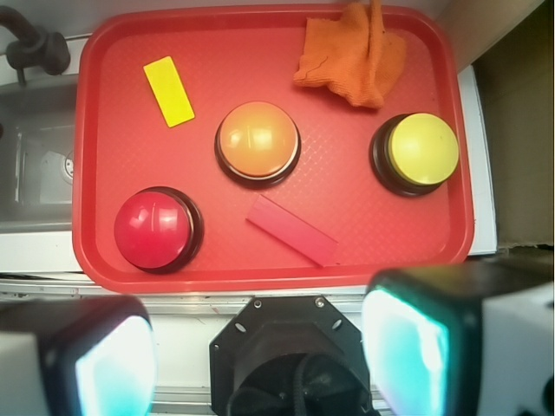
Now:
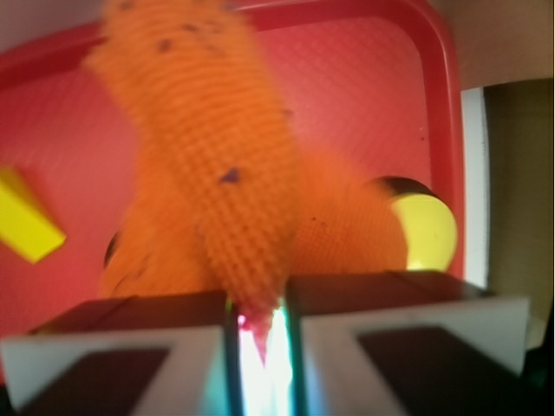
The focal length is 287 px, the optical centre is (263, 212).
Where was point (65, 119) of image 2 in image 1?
[210, 54]
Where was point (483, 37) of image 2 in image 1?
[465, 32]
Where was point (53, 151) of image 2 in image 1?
[197, 70]
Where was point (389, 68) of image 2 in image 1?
[409, 57]
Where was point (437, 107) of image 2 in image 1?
[441, 81]
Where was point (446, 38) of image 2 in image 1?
[444, 40]
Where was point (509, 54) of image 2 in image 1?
[479, 35]
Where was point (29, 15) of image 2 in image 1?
out of view
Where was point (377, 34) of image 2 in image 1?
[401, 37]
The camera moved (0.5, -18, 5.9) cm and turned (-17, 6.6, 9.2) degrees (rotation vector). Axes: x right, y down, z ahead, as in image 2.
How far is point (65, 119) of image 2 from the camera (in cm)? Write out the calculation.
In image 1: (210, 54)
Lens distortion: too large to triangulate
Estimated depth ≈ 17.7 cm
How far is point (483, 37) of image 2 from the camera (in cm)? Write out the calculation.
In image 1: (465, 32)
Lens distortion: too large to triangulate
Estimated depth ≈ 16.3 cm
